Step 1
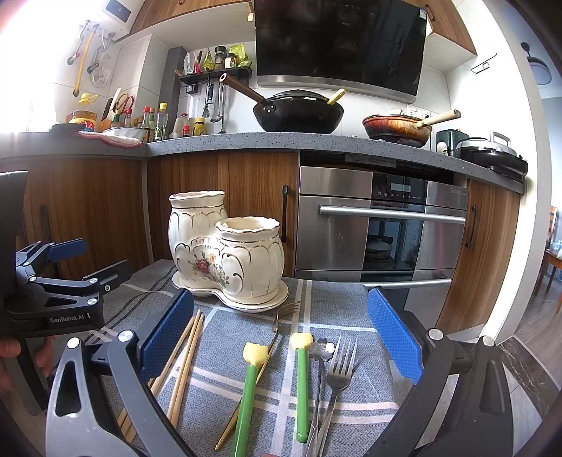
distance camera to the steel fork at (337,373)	17.1 cm
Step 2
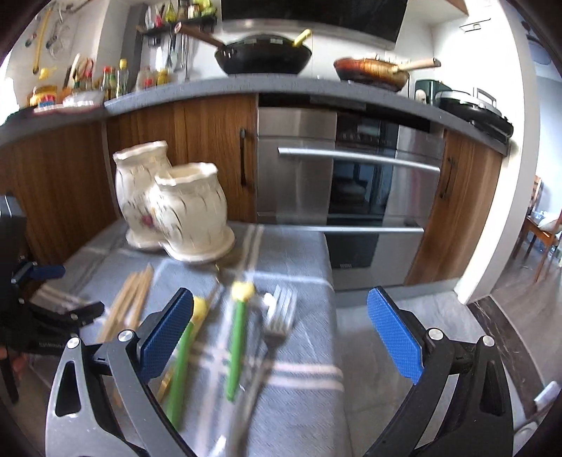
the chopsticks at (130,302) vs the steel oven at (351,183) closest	the chopsticks
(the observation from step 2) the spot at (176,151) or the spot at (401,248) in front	the spot at (176,151)
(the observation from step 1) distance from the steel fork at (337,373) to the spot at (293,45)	120.9 cm
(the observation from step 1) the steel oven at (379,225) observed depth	56.5 cm
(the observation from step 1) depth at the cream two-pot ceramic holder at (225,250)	24.6 cm
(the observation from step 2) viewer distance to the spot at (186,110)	45.3 cm
